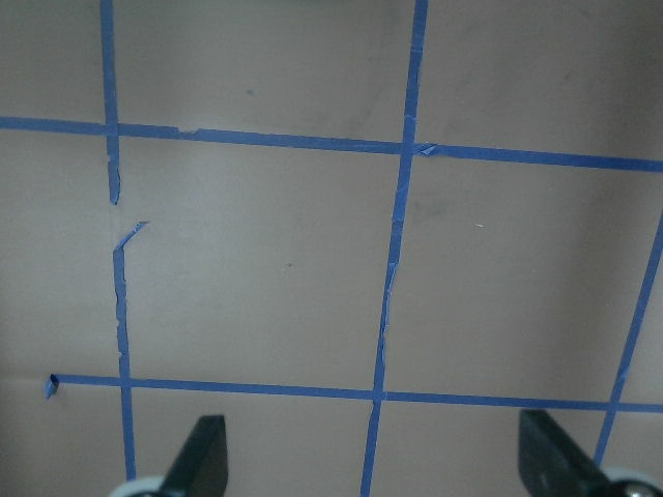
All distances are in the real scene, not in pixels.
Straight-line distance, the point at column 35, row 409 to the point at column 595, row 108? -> about 0.580 m
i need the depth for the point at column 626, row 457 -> about 0.498 m
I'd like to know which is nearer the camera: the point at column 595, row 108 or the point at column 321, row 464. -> the point at column 595, row 108
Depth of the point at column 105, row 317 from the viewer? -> about 0.441 m
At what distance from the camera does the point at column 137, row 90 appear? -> about 0.384 m
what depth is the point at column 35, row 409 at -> about 0.468 m
